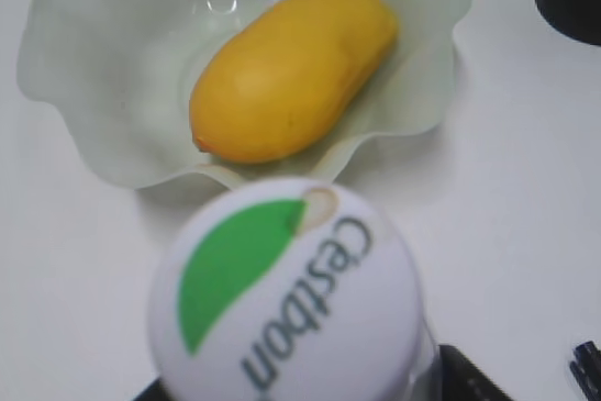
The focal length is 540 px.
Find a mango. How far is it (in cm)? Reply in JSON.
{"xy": [293, 70], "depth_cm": 24.0}
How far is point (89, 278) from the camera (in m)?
0.258
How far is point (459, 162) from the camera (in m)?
0.275
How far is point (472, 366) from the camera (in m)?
0.103
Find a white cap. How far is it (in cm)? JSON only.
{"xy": [287, 312], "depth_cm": 6.4}
